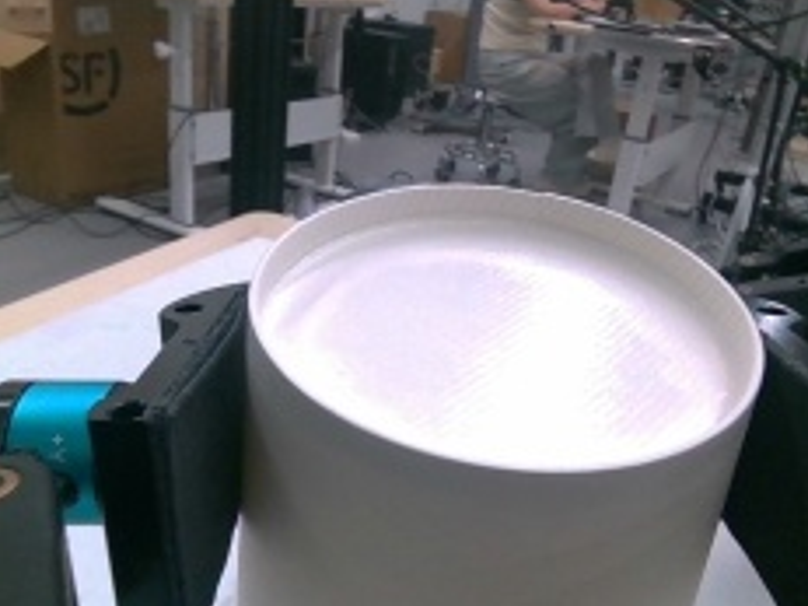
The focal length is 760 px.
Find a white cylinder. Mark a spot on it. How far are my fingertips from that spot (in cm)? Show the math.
Where the fingertips would meet: pixel (472, 374), depth ≈ 11.2 cm
White cylinder: pixel (508, 352), depth ≈ 9.0 cm
Forward = object depth - fingertip depth = 9.0 - 11.2 = -2.2 cm
Right of the fingertips ≈ 0.2 cm
Down from the fingertips ≈ -0.4 cm
Straight-line distance = √(forward² + right² + down²) = √((-2.2)² + 0.2² + (-0.4)²) = 2.2 cm
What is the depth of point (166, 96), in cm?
258.9
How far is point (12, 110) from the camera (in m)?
2.406
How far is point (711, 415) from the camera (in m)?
0.081
